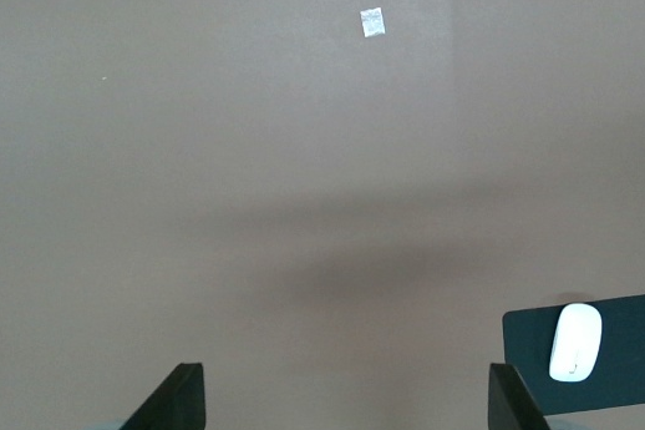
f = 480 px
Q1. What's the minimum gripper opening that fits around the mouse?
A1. 6.1 centimetres.

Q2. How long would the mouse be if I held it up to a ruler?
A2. 10.9 centimetres.

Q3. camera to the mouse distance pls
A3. 63.2 centimetres.

